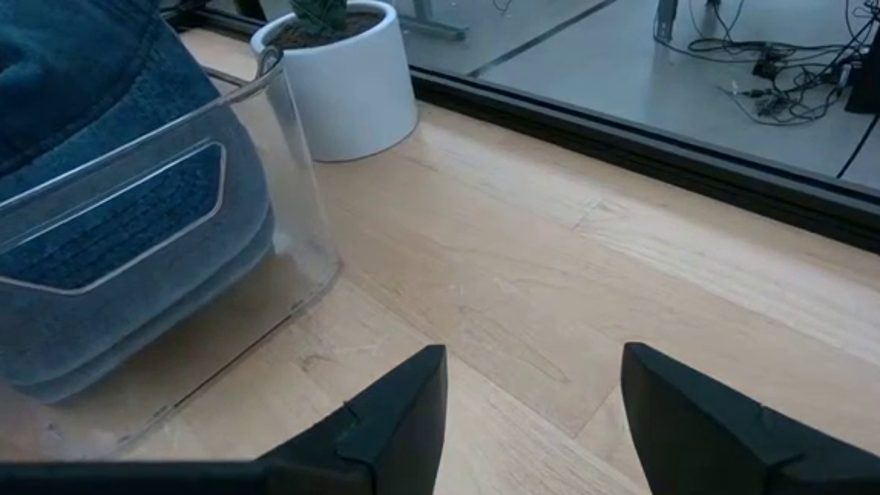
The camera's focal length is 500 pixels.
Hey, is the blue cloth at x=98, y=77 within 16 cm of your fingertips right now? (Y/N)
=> N
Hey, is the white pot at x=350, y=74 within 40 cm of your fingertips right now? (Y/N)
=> Y
